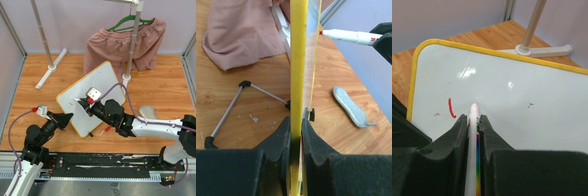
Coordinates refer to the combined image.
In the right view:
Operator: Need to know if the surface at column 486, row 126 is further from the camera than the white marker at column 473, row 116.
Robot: no
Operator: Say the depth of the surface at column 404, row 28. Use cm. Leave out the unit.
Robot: 54.9
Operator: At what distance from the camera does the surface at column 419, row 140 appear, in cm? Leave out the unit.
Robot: 19.8
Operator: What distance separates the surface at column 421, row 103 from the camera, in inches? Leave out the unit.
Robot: 7.8
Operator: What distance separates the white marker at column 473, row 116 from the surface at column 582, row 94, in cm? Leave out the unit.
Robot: 12.3
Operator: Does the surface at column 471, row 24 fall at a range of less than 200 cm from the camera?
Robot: yes
